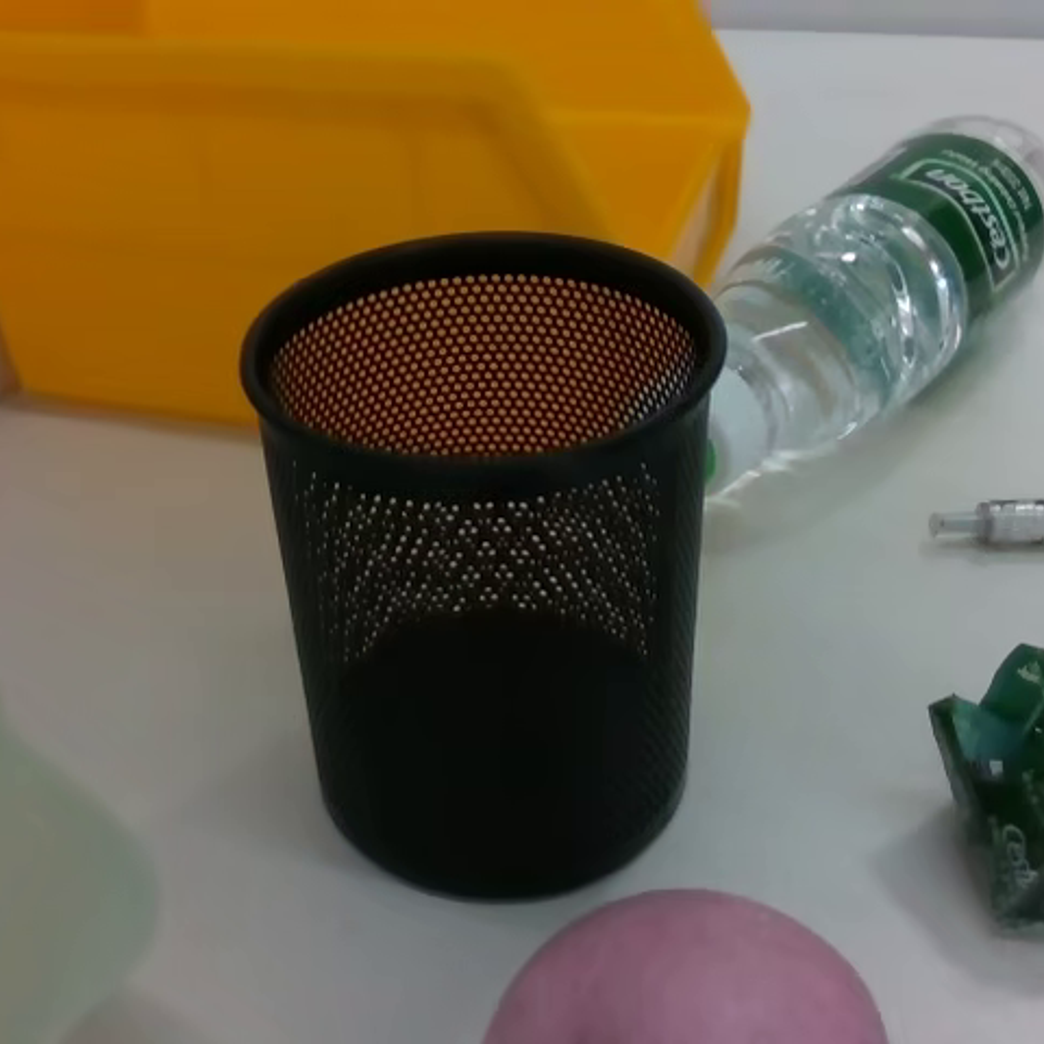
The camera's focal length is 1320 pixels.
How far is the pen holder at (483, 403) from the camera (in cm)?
24.7
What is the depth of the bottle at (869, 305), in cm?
35.7
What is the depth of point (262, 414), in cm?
20.7
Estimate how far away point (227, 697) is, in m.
0.31
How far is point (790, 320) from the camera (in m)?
0.34
